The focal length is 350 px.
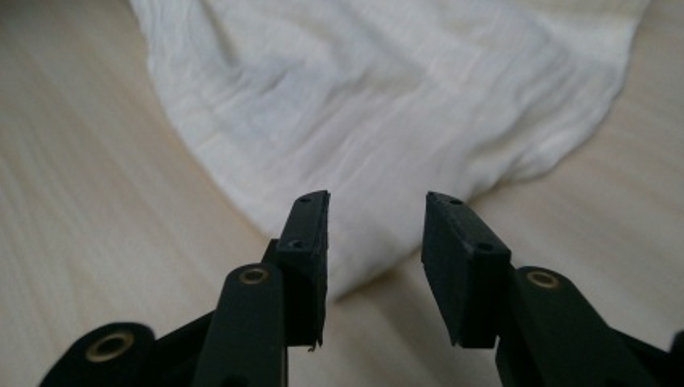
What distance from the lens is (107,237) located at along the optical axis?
0.505ft

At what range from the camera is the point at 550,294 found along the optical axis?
0.060 m

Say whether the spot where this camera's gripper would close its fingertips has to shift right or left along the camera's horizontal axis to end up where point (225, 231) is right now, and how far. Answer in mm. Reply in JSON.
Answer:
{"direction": "left", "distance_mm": 58}

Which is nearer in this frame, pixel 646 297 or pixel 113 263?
pixel 646 297

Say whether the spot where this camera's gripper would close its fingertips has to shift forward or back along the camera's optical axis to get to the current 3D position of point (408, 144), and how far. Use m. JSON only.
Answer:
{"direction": "forward", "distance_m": 0.044}

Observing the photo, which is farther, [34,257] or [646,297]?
[34,257]

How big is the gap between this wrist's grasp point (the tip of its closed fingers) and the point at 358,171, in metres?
0.044

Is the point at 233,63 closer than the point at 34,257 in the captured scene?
No

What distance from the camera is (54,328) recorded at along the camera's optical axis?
0.140 m

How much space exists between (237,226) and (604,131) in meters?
0.161

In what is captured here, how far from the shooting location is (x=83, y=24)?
0.219 metres

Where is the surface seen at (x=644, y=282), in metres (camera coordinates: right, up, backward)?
(0.106, -0.031, -0.122)

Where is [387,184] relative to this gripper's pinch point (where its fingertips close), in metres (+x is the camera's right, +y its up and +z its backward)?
(0.011, 0.010, -0.037)

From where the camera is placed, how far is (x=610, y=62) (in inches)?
6.39

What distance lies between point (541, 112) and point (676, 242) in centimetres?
6.9

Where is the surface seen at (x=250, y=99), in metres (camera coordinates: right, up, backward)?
(-0.046, 0.048, -0.177)

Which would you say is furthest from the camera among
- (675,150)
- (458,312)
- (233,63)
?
(233,63)

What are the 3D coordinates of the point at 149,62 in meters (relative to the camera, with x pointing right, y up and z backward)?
(-0.109, 0.074, -0.197)

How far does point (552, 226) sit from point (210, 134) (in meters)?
0.155

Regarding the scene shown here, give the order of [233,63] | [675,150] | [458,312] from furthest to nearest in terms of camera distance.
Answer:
[233,63], [675,150], [458,312]

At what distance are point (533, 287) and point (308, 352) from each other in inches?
3.44

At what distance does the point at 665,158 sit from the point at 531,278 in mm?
124

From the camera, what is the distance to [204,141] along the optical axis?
0.557 feet

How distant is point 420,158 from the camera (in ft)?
0.501

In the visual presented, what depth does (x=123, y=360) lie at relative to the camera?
2.09 inches

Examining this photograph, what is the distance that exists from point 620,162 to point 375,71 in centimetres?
11.3

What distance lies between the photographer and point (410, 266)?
133 millimetres
